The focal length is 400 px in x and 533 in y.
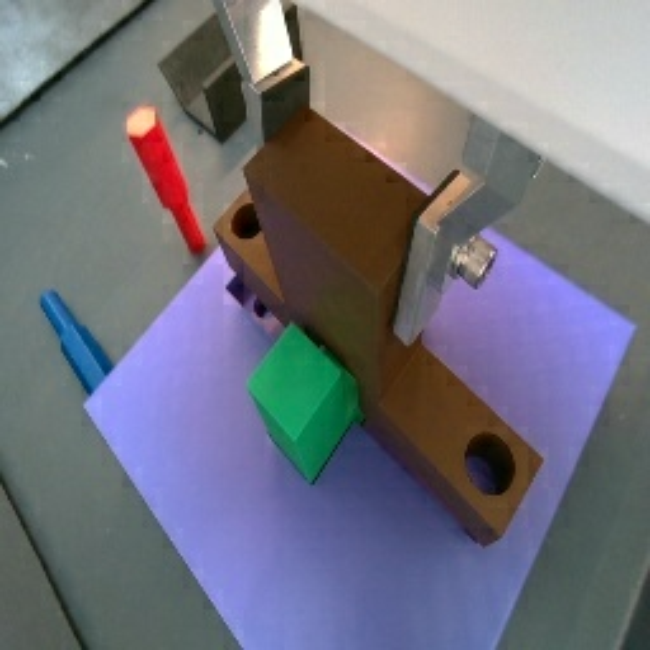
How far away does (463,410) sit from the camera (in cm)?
18.5

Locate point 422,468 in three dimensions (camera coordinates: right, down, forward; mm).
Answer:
(51, 51, 192)

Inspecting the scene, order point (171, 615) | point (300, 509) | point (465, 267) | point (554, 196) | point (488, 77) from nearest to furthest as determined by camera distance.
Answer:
point (488, 77) < point (465, 267) < point (300, 509) < point (171, 615) < point (554, 196)

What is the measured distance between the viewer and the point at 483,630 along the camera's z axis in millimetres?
176

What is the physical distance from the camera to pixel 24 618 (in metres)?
0.228

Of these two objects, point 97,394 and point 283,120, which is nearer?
point 283,120

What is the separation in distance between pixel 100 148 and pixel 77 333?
0.188 m

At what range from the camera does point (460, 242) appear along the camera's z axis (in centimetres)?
11.3

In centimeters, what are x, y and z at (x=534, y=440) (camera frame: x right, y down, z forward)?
(11.3, 4.4, 20.5)

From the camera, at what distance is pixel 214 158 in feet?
1.276

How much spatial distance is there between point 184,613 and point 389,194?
8.74 inches

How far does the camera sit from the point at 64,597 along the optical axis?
251mm

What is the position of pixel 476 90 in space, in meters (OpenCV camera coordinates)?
(0.026, -0.029, 0.064)

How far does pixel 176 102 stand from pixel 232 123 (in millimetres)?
84

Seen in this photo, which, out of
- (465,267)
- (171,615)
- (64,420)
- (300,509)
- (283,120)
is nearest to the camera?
(465,267)

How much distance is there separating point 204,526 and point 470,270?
164 mm

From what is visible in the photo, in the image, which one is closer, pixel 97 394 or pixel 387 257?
pixel 387 257

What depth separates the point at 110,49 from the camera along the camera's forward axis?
48.3 centimetres

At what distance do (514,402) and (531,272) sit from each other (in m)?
0.067

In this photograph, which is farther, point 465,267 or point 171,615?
point 171,615

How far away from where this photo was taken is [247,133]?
398 millimetres

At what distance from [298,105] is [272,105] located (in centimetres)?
1.2

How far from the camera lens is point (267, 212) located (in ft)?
0.514
